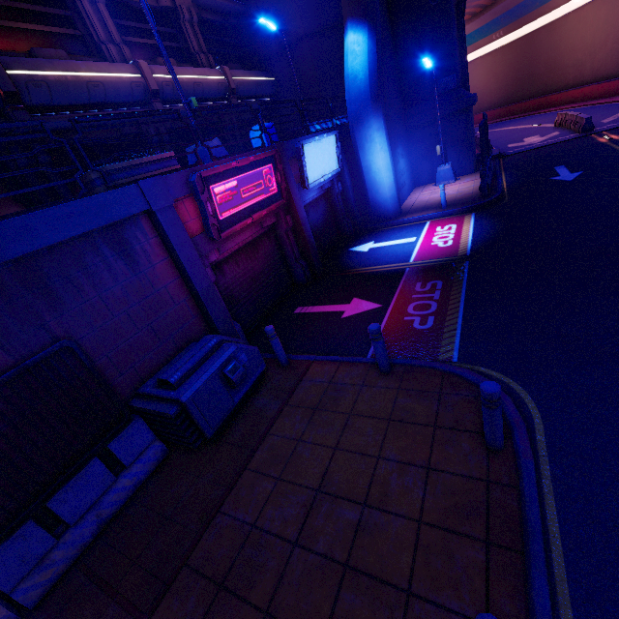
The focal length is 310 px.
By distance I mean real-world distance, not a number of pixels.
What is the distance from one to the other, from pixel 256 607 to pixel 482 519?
2.72m

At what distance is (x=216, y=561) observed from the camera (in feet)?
13.2

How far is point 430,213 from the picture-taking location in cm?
1414

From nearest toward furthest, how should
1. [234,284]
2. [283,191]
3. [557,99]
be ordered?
[234,284] < [283,191] < [557,99]

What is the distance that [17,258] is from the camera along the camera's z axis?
15.6 ft

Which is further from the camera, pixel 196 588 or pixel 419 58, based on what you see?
pixel 419 58

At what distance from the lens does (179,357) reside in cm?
659

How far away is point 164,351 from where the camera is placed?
22.2ft

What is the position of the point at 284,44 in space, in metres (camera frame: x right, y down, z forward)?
(-1.36, -14.66, 17.09)

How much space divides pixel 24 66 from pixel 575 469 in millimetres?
15283

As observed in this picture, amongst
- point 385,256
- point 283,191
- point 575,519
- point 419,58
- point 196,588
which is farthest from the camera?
point 419,58

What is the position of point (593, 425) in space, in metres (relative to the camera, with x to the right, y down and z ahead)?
(3.84, 1.57, 4.19)

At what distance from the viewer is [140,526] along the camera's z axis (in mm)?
4828

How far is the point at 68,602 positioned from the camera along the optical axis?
4.18m

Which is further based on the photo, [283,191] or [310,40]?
[310,40]

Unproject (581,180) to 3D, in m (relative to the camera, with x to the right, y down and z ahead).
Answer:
(10.76, -5.10, 12.23)

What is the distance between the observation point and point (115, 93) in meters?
11.0

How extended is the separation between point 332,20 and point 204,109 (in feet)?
49.1

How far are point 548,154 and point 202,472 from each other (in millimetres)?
22528

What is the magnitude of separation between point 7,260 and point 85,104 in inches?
353

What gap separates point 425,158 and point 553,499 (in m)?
19.6

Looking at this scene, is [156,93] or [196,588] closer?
[196,588]

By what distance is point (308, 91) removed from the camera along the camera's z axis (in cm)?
1862
